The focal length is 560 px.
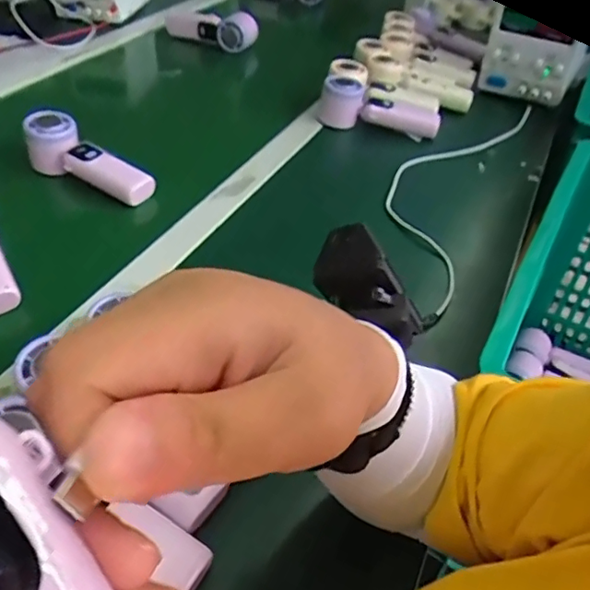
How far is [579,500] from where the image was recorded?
0.225 m

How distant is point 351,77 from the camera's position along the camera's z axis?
81.8 cm

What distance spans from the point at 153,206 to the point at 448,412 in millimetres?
456

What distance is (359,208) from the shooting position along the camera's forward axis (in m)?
0.671

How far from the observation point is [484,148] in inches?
28.17

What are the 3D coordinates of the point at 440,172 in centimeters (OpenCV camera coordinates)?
(19.6, -16.5, 75.3)

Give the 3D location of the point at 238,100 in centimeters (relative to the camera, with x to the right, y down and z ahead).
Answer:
(-11.7, -40.3, 115.3)

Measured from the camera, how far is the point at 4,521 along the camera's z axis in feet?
0.326

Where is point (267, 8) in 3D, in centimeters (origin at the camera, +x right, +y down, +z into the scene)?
(-7.8, -82.4, 160.8)

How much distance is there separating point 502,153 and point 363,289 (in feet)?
1.848

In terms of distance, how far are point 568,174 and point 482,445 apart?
1.410 ft

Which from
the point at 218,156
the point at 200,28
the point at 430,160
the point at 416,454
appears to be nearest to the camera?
the point at 416,454

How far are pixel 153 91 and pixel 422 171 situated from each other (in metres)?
0.657

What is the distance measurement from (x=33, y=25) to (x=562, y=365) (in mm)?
1035

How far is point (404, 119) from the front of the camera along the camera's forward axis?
775 millimetres

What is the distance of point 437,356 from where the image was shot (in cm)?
51.5

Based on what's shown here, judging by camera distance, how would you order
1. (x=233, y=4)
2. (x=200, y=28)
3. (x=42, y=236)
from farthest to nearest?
(x=233, y=4) → (x=200, y=28) → (x=42, y=236)

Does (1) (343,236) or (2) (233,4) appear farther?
(2) (233,4)

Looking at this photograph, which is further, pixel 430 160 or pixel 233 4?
pixel 233 4

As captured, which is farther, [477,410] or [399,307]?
[477,410]

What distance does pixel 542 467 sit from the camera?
0.245 m

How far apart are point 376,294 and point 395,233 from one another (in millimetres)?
412

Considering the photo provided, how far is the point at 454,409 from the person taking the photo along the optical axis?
1.006 feet
